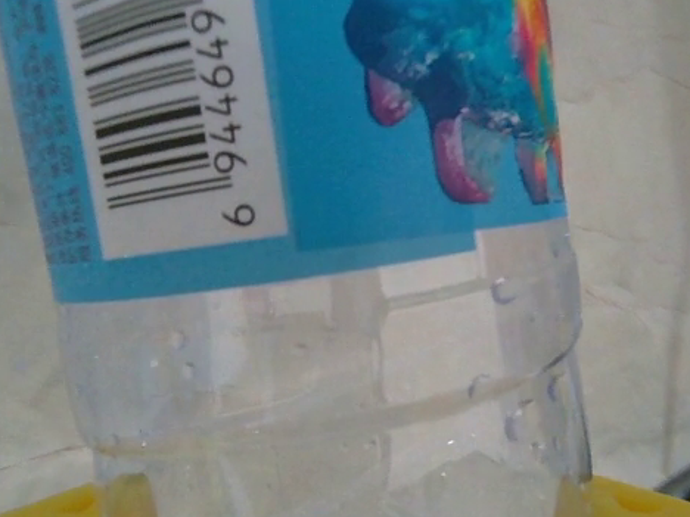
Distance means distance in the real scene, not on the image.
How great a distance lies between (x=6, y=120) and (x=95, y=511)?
0.112 m

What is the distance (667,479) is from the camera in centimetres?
35.1

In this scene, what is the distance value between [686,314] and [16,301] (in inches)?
13.29

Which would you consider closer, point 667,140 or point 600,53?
point 600,53

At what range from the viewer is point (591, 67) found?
0.257m

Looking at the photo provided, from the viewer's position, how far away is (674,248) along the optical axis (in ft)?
1.031

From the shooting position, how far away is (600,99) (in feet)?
0.865

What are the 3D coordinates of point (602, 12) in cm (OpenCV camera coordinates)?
(11.3, -10.8, 25.6)

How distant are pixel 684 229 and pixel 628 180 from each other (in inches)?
2.47

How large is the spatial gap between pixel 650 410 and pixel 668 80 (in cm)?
18.1

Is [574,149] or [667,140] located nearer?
[574,149]

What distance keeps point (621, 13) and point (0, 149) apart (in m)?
0.255

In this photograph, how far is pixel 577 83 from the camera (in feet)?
0.835

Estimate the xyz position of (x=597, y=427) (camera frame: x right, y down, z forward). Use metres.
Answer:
(0.135, 0.090, 0.302)

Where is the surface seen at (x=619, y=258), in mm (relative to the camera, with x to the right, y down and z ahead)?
(139, 0, 289)

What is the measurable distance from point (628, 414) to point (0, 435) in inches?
11.89

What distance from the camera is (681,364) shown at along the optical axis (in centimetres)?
33.8

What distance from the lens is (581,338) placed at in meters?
0.283

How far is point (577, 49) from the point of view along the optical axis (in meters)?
0.251

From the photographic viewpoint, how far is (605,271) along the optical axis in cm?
28.4
